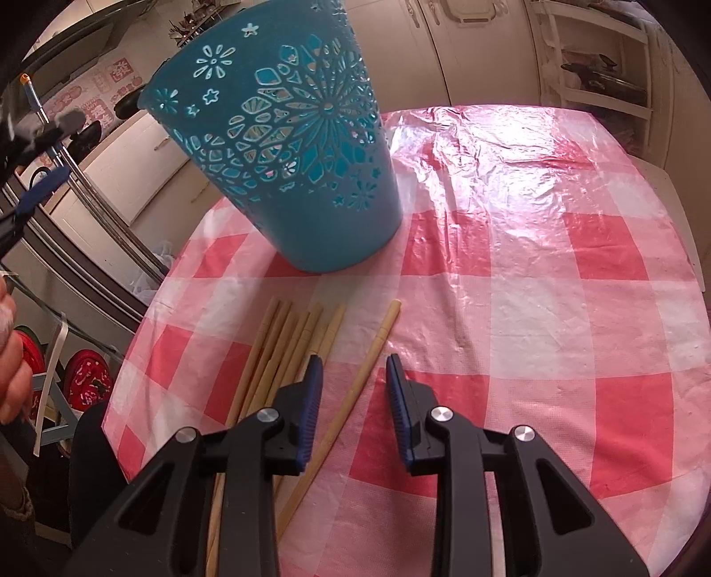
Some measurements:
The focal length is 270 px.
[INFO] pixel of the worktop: (x=556, y=289)
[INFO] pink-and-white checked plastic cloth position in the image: (x=489, y=222)
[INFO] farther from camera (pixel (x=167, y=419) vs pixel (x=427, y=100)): pixel (x=427, y=100)
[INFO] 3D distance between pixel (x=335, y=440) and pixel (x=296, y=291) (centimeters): 10.3
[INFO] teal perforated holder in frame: yes
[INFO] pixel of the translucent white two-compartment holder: not found
